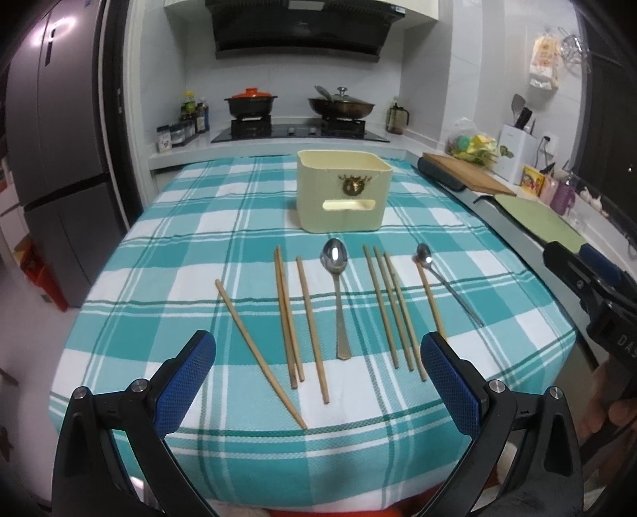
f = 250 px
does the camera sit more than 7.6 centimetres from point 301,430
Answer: Yes
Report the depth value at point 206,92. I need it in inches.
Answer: ~40.4 inches
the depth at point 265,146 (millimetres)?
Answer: ~800 millimetres
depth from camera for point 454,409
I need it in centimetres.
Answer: ~7.1 centimetres
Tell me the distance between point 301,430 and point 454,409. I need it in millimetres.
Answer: ~162 millimetres
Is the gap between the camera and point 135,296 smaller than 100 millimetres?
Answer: No
